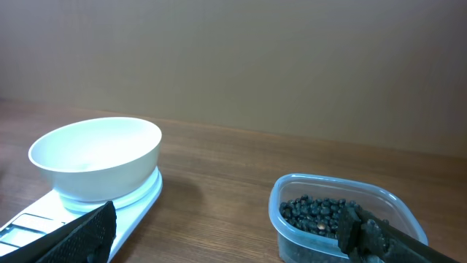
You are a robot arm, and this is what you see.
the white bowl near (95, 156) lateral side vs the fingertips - Left
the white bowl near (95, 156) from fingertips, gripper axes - Left by 22.9 cm, then down by 13.1 cm, then forward by 26.6 cm
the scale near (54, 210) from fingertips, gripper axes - Left by 23.8 cm, then down by 15.6 cm, then forward by 16.8 cm
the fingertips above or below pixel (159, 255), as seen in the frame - Above
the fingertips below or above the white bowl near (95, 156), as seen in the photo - Below
